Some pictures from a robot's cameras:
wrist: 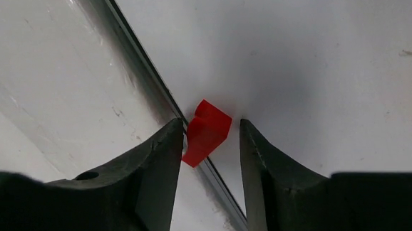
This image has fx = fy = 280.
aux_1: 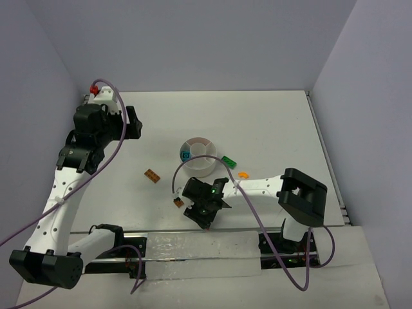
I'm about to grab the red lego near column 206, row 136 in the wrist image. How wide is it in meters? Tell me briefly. Something like 0.019 m.
